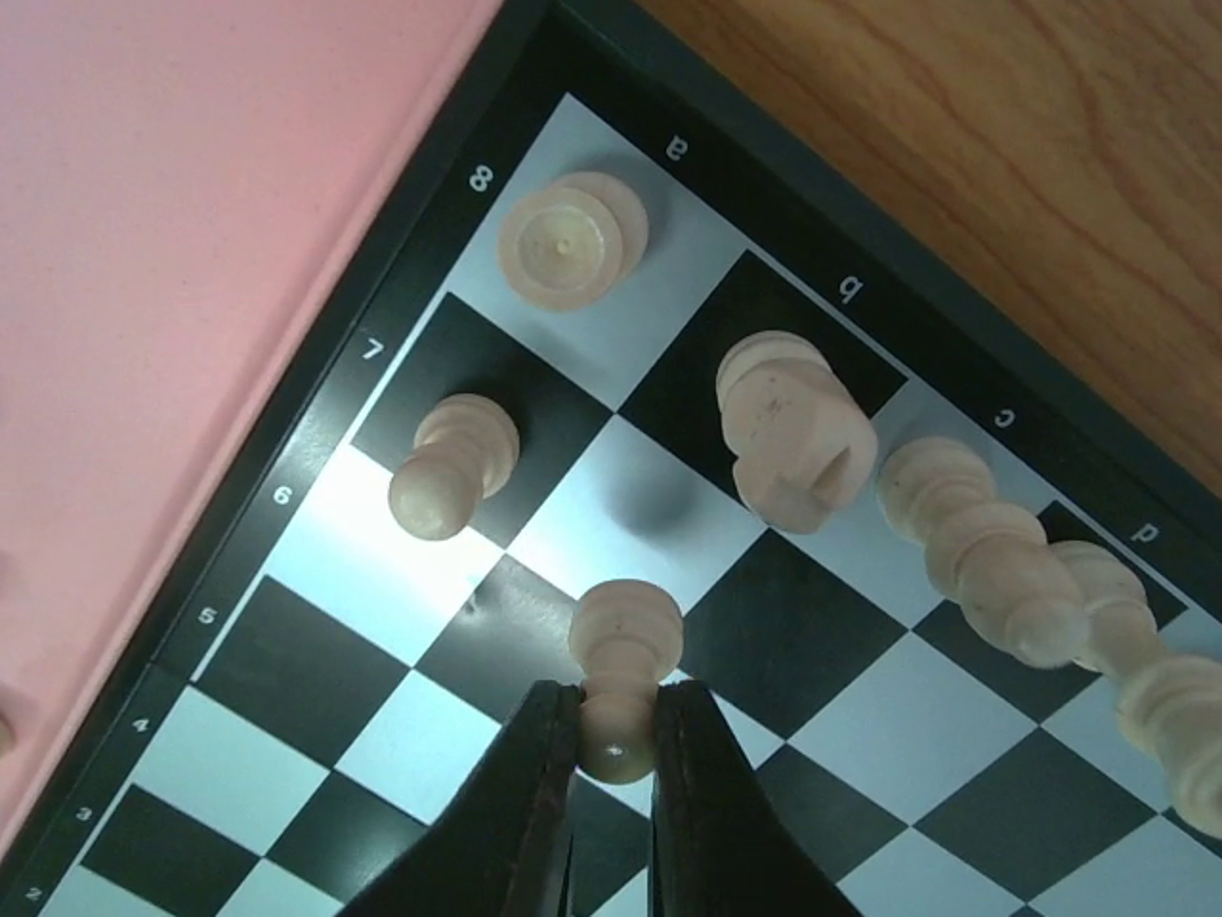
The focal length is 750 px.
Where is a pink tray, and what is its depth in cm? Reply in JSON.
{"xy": [201, 153], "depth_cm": 12.1}
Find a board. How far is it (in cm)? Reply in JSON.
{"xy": [325, 667], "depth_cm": 14.1}
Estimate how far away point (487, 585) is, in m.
0.131
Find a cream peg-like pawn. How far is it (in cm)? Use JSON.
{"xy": [990, 562], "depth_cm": 8.7}
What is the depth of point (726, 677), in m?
0.134
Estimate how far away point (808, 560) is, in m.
0.124
